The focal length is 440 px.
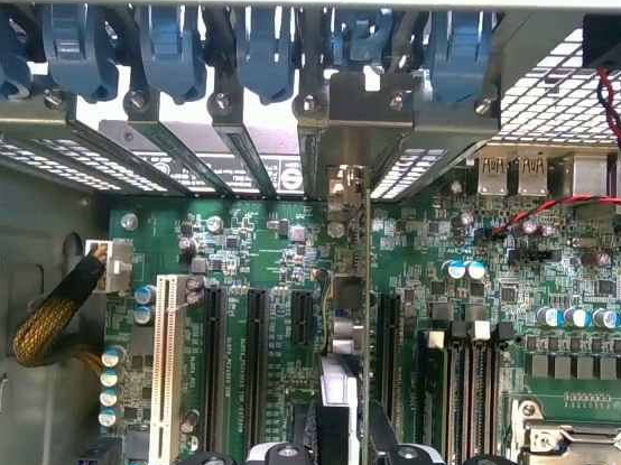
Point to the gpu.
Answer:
[351, 314]

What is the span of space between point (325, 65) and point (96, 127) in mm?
60

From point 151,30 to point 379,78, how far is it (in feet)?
0.16

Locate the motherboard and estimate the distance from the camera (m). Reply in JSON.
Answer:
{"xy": [483, 314], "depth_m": 0.207}

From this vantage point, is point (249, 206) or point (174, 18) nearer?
point (174, 18)

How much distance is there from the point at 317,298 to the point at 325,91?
124mm

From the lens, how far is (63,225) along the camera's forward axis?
7.43 inches

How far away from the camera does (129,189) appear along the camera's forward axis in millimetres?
201

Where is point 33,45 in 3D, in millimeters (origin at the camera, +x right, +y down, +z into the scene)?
(-63, -42, 100)

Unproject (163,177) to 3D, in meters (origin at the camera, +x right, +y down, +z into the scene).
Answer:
(-0.059, -0.022, 0.176)

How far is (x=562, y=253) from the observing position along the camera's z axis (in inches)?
8.32

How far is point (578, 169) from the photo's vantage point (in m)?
0.19

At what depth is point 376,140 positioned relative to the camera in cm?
11.5

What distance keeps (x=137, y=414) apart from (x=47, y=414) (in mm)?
40

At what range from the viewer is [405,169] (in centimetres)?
14.3

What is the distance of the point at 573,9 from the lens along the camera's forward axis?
6.4cm

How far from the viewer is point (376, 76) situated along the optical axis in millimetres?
103

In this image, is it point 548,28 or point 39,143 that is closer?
point 548,28

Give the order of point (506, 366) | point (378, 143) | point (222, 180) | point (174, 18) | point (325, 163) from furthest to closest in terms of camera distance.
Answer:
point (506, 366), point (222, 180), point (325, 163), point (378, 143), point (174, 18)
